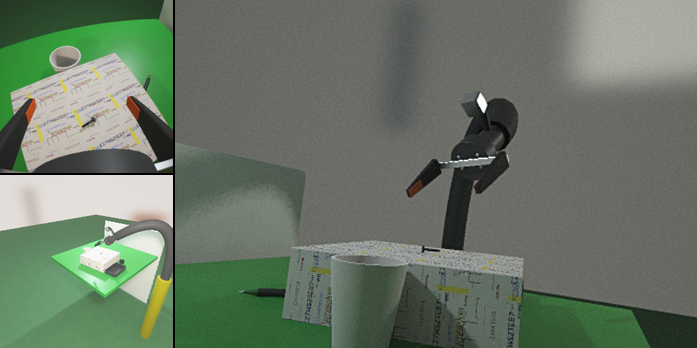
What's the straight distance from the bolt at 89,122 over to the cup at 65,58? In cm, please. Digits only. 19.8
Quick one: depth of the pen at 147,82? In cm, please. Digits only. 34.8
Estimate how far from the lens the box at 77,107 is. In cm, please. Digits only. 24.0
